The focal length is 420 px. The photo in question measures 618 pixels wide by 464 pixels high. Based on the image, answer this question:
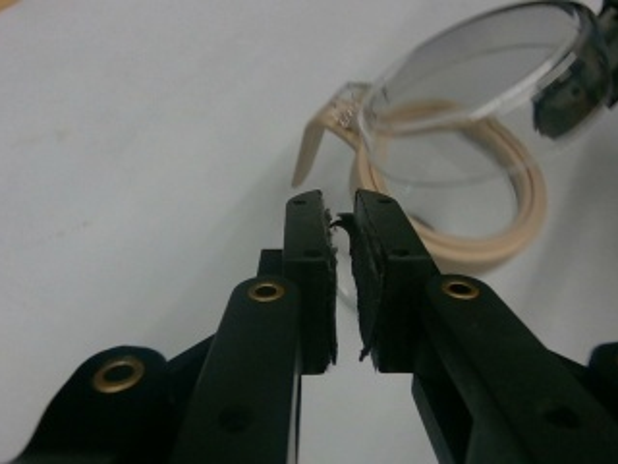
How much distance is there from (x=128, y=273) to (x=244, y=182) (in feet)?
0.291

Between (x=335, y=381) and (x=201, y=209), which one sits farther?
(x=201, y=209)

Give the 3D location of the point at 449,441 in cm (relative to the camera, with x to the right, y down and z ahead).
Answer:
(2.2, 3.3, 6.6)

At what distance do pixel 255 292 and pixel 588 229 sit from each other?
290 mm

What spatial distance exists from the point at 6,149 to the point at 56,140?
0.029 meters

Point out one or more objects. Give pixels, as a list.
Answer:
- clear hinged lid (479,107)
- tan ring (518,219)

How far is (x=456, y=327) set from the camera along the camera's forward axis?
0.065 metres

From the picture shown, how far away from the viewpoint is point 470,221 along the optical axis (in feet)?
0.900

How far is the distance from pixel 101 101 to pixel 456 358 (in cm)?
30.0

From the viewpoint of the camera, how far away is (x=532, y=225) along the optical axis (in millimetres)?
166

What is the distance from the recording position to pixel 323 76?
32.6cm

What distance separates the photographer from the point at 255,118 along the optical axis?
0.297 meters

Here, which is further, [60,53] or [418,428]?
[60,53]

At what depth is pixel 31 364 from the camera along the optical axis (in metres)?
0.204

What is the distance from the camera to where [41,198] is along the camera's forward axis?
0.247 metres

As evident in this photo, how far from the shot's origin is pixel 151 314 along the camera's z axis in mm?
223

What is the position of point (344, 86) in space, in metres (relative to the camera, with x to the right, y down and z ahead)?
(0.028, -0.113, 0.323)

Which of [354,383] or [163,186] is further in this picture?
[163,186]
